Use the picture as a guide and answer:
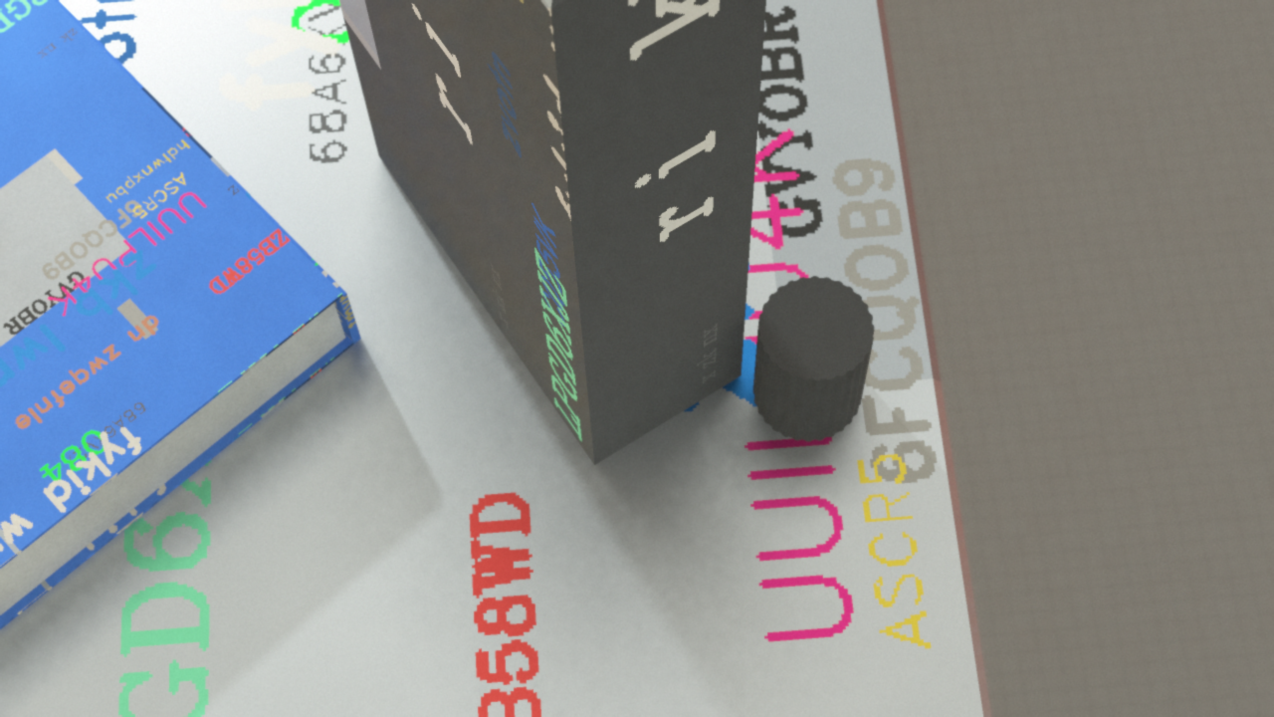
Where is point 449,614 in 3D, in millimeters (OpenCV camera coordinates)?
(-38, 52, 416)

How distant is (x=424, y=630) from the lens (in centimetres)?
41.5

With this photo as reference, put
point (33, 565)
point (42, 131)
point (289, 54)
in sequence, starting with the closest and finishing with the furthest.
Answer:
point (33, 565) → point (42, 131) → point (289, 54)

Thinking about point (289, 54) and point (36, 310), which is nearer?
point (36, 310)

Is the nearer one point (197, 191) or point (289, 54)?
point (197, 191)

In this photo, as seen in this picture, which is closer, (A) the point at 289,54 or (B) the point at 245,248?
(B) the point at 245,248

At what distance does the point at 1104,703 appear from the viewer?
119.9 cm

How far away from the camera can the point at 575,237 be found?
0.340 m

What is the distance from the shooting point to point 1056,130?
1362 millimetres

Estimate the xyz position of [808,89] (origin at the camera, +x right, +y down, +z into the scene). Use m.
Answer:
(0.039, -0.061, 0.467)

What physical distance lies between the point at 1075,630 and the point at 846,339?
2.805ft

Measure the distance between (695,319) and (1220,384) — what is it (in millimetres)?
953

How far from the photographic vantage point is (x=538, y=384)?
1.431ft

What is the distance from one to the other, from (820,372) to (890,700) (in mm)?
66

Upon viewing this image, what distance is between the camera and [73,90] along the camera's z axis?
1.457 feet

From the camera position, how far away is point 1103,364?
129.0cm

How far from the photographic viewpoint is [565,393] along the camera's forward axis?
41.5cm

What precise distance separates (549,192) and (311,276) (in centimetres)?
10.2

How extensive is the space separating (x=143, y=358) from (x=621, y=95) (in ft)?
0.489

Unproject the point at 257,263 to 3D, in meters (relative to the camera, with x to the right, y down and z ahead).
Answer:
(-0.078, -0.020, 0.425)

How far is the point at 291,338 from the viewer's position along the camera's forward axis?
424 mm

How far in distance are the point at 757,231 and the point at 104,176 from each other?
0.140 m

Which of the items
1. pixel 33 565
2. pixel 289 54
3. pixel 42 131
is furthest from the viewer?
pixel 289 54
